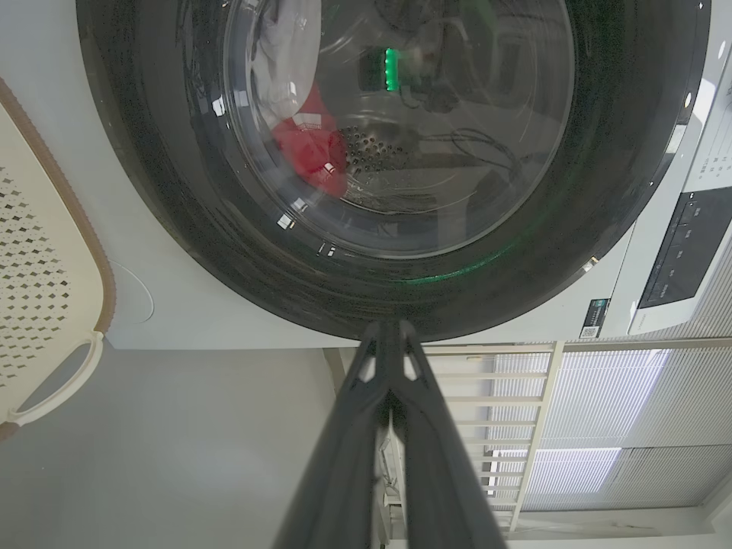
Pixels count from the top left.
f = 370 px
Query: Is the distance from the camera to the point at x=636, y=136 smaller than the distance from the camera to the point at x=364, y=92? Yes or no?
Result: Yes.
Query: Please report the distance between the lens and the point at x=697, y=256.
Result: Roughly 35.3 cm.
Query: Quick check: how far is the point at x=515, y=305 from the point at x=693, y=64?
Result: Roughly 24.4 cm.
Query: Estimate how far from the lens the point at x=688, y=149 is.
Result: Roughly 29.5 cm.
